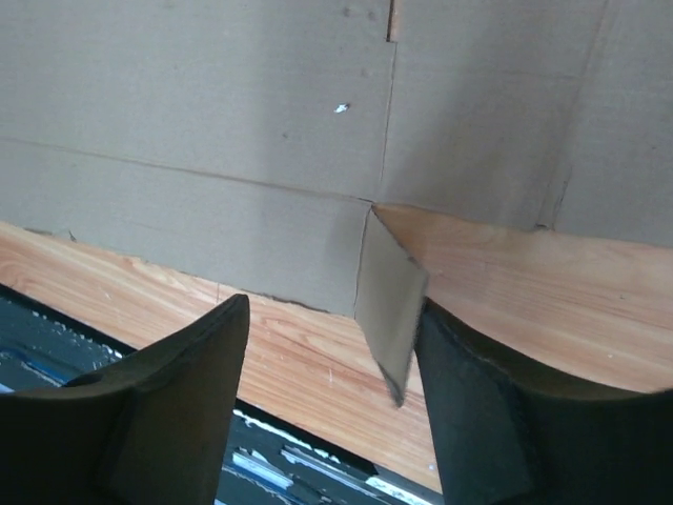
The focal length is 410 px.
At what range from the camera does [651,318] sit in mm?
155

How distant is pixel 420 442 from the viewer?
0.750 feet

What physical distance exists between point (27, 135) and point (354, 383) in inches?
8.97

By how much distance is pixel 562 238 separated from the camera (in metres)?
0.153

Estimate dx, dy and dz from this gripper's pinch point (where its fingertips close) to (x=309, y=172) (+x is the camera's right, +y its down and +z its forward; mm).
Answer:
(-4, -53, 27)

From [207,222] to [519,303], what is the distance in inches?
5.97

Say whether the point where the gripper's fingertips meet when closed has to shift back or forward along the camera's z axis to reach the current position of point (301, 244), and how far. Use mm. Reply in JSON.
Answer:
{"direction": "forward", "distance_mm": 45}

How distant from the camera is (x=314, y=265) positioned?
0.197m

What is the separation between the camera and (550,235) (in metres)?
0.154

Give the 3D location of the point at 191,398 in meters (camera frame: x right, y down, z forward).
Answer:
(-0.032, 0.033, 0.091)

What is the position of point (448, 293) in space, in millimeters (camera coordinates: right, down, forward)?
(50, 19, 180)

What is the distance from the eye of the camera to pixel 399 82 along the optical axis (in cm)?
14.7

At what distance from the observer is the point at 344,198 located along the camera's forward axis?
17.6cm

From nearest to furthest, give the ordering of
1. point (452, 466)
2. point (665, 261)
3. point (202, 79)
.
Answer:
point (452, 466) < point (665, 261) < point (202, 79)

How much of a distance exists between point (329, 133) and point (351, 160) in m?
0.014

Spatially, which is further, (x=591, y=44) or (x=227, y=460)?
(x=227, y=460)

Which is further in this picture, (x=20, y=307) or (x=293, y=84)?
(x=20, y=307)

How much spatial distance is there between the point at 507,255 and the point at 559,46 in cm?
7.5

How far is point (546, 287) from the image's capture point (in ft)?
0.538

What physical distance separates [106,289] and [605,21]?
0.286 m

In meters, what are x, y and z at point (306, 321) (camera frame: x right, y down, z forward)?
(-0.014, 0.038, 0.216)

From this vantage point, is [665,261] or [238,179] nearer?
[665,261]

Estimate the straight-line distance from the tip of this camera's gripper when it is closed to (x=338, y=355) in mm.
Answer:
80

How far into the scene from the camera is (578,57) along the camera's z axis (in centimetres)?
12.6

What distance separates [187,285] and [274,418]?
0.105 meters

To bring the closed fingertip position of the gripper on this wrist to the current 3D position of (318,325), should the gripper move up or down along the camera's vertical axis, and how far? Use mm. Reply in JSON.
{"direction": "down", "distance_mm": 20}

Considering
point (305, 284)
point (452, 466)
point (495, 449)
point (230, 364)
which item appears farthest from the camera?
point (305, 284)
